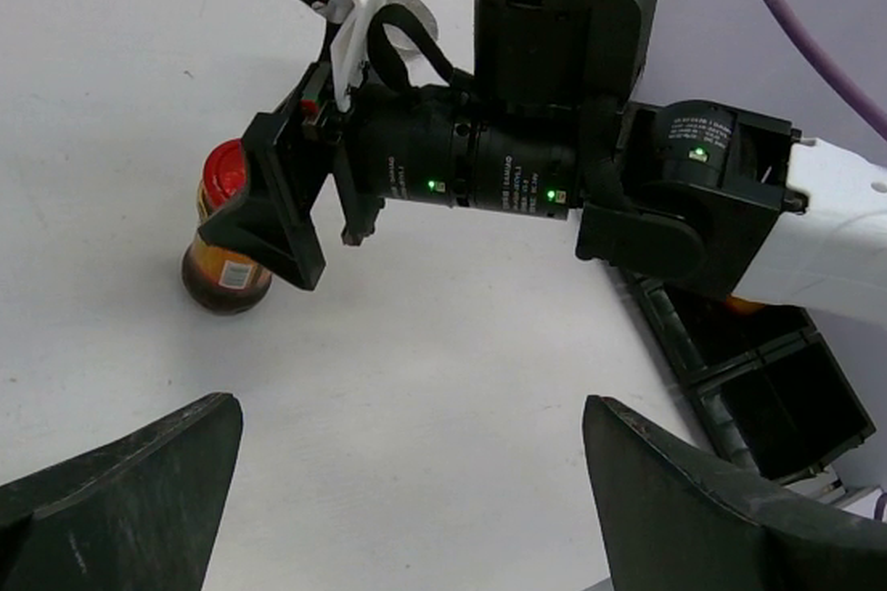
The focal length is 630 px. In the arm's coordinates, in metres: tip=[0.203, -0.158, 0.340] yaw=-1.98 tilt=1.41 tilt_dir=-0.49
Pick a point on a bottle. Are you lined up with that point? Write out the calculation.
Bottle: at (224, 281)
Spot straight below the gripper: (195, 579)
Error right in the image ≈ -0.022 m (measured in the arm's xy plane; from this camera angle, the point appears right of the landing spot)
Error up in the image ≈ 0.190 m
Image right, in the arm's axes = (cos(yaw), sin(yaw)) = (cos(-1.98), sin(-1.98)) = (-0.398, -0.917)
Image up, in the arm's axes = (-sin(yaw), cos(yaw)) = (0.917, -0.398)
Move = error right · image right + error up · image up = -0.022 · (-0.398, -0.917) + 0.190 · (0.917, -0.398) = (0.183, -0.055) m
Goal = tip + move = (0.203, -0.158) + (0.183, -0.055) = (0.386, -0.213) m
Length of the move = √(0.183² + (-0.055)²) = 0.191 m
Lined up (within 0.02 m)? 0.191 ≥ 0.02, so no
